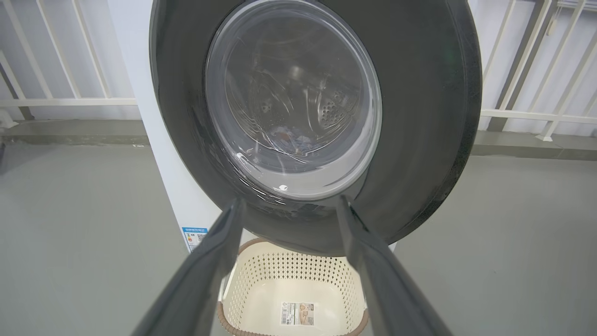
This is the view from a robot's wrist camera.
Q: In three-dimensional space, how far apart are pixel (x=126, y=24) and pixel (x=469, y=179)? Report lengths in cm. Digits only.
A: 123.2
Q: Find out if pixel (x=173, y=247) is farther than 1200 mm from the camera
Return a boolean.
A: False
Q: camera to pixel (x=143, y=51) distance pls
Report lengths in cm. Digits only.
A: 34.2
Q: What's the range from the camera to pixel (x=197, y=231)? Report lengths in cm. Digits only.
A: 57.2
